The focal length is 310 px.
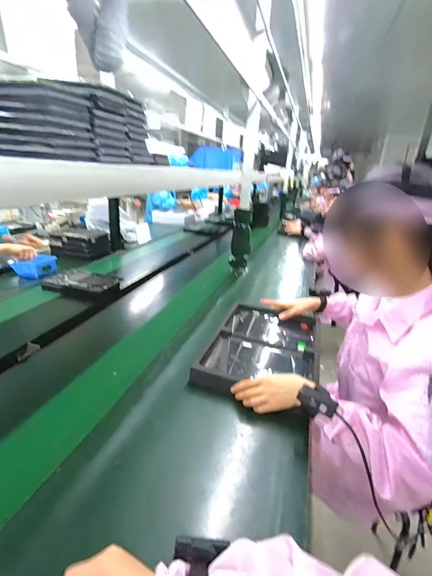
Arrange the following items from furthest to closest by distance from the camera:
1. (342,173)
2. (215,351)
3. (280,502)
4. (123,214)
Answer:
(342,173)
(123,214)
(215,351)
(280,502)

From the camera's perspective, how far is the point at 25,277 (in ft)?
4.00

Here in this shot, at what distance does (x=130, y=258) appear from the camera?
1.75m

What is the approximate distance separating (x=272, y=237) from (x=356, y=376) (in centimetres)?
196.3

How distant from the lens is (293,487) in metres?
0.51

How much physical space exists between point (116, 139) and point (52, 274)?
0.59 metres

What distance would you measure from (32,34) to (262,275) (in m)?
2.21

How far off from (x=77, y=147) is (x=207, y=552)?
0.99m

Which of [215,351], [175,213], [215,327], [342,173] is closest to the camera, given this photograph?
[215,351]

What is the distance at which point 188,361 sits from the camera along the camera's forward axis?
727mm

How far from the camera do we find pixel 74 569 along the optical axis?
0.34m

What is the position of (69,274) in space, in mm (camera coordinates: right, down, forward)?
(-582, -54, 1224)

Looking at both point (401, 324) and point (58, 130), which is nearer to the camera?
point (401, 324)

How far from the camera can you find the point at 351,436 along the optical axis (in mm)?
540

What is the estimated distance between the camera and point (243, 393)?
655 mm

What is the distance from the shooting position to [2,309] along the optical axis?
1088 millimetres

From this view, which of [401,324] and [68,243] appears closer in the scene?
[401,324]

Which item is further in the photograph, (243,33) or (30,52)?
(243,33)

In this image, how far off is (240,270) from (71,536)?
113.3 centimetres

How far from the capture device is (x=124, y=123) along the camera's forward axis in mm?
1065

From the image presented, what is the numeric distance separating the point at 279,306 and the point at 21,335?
98.7cm

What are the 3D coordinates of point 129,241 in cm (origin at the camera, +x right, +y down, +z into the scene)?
(-50.2, -26.8, 178.6)

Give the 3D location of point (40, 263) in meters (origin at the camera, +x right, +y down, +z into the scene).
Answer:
(-0.706, -0.099, 1.243)
